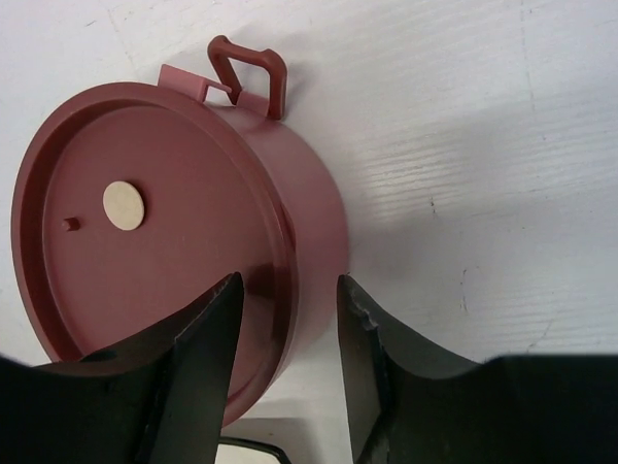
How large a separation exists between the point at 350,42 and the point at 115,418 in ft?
0.585

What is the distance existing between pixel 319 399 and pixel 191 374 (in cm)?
15.0

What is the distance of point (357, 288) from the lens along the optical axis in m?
0.129

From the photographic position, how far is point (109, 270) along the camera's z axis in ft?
0.584

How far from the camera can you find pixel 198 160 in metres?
0.148

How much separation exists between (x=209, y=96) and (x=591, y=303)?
0.667 feet

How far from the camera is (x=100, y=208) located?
175 mm

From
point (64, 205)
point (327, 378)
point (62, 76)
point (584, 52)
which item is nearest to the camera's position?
point (584, 52)

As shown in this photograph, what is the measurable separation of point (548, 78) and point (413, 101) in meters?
0.052

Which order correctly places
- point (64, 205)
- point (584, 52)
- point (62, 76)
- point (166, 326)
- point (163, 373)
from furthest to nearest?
point (62, 76), point (64, 205), point (584, 52), point (166, 326), point (163, 373)

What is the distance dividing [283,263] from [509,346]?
113 millimetres

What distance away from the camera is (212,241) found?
152mm

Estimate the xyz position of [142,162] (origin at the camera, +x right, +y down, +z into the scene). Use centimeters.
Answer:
(-6.6, -2.8, 16.0)

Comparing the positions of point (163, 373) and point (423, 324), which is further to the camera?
point (423, 324)

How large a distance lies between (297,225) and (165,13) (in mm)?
157

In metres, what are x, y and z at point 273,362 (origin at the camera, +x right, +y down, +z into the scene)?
(-0.013, 0.046, 0.143)

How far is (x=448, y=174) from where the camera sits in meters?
0.177

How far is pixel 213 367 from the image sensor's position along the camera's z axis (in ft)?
0.336

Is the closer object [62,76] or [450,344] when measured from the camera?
[450,344]

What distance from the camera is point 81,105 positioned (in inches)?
6.23

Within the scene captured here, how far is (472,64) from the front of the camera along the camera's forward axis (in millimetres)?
168

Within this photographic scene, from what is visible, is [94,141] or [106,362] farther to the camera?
[94,141]

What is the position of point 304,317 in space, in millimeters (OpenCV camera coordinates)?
(-2, 34, 160)
